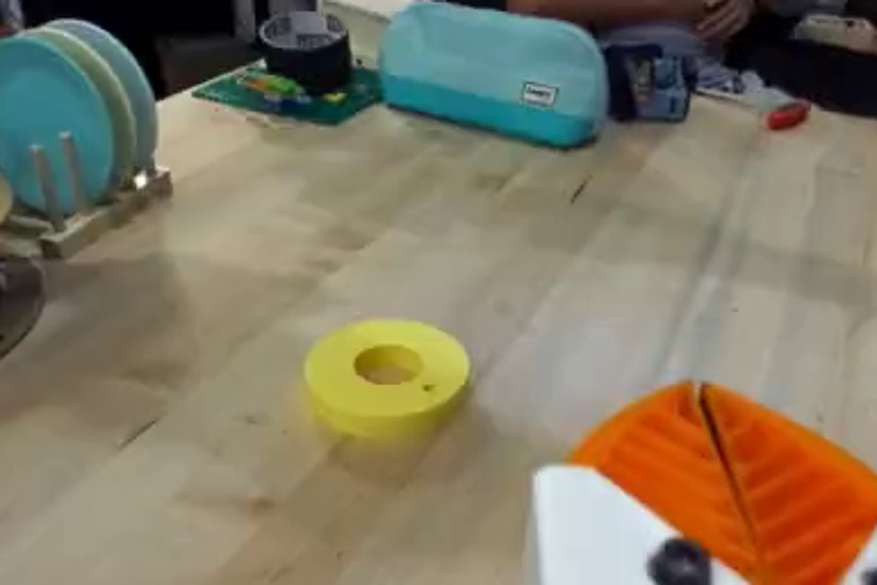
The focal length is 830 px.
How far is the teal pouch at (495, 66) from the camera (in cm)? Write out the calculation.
Physical size ≈ 10.1 cm
Endpoints: (481, 126), (508, 15)
Apparent size = sqrt((508 - 481)^2 + (126 - 15)^2) = 114 px
Distance = focal length * physical size / apparent size = 830 * 10.1 / 114 = 73.5 cm
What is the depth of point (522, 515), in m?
0.387
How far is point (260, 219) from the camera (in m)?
0.616
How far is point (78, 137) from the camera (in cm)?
55.7
